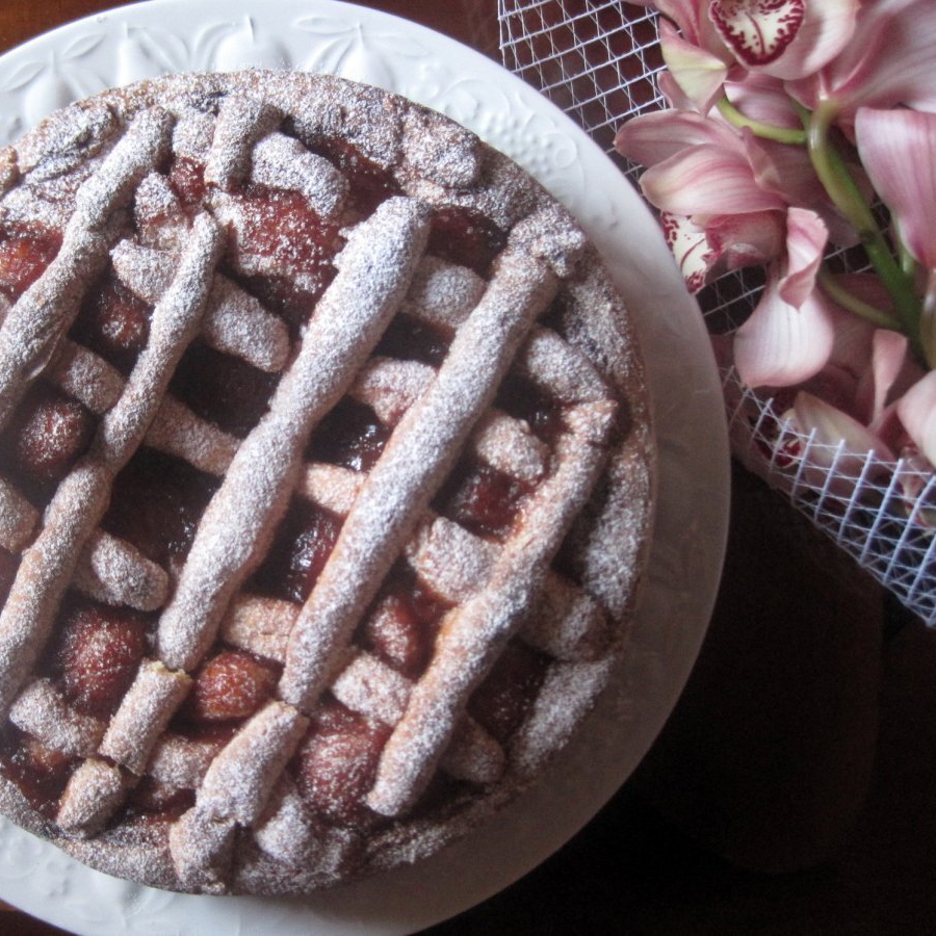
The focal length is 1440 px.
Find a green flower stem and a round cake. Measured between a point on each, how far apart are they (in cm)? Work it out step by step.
Green flower stem: pixel (860, 217), depth ≈ 43.2 cm
Round cake: pixel (248, 483), depth ≈ 43.2 cm
Offset across the image ≈ 20.1 cm
Depth offset = 43.2 - 43.2 = 0.0 cm
Distance = √(offset across the image² + depth offset²) = √(20.1² + 0.0²) = 20.1 cm
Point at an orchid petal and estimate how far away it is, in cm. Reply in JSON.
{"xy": [706, 183], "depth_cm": 44.5}
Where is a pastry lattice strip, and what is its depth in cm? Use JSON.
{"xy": [385, 516], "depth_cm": 42.4}
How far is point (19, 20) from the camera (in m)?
0.56
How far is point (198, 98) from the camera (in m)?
0.48
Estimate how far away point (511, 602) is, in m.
0.43
